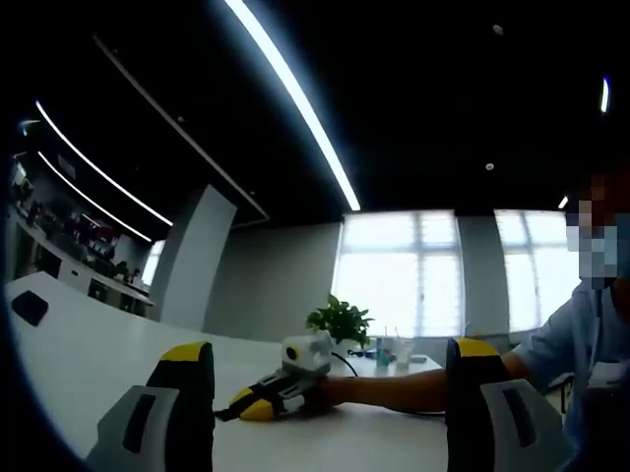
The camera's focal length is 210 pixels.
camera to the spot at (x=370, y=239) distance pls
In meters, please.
2.87 meters

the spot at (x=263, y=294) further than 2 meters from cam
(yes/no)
Yes

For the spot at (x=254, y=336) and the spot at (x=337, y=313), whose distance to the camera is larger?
The spot at (x=254, y=336)

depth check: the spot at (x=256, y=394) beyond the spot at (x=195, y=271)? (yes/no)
No

